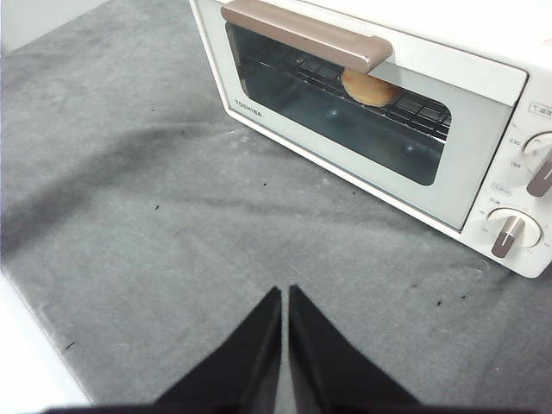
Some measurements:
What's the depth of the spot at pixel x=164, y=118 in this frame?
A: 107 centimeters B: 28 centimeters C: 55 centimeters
C: 55 centimeters
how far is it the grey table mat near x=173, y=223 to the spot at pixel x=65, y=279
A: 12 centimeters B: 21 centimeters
A: 12 centimeters
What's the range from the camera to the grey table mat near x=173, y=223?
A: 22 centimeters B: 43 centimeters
B: 43 centimeters
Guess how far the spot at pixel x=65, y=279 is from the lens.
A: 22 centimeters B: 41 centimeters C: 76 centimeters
B: 41 centimeters
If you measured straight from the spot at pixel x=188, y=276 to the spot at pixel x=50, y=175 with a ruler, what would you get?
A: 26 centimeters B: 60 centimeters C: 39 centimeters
A: 26 centimeters
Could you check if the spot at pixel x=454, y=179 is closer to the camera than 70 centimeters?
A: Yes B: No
A: Yes
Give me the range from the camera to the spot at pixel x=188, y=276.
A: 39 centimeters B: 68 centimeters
A: 39 centimeters
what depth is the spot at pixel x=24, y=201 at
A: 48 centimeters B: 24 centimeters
A: 48 centimeters
